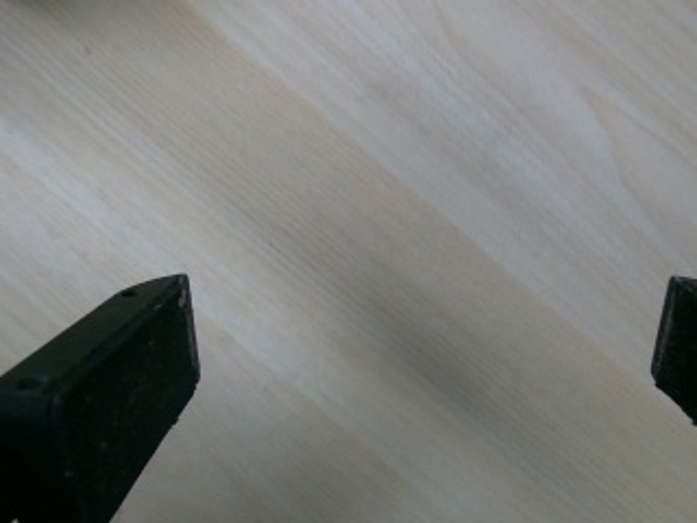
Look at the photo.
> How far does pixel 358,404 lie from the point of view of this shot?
It's 17.2 centimetres away.
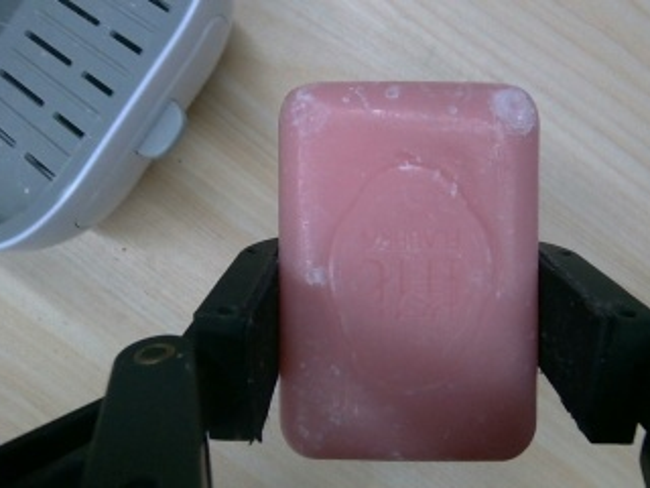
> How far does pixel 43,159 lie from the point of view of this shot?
It's 15.1 centimetres away.
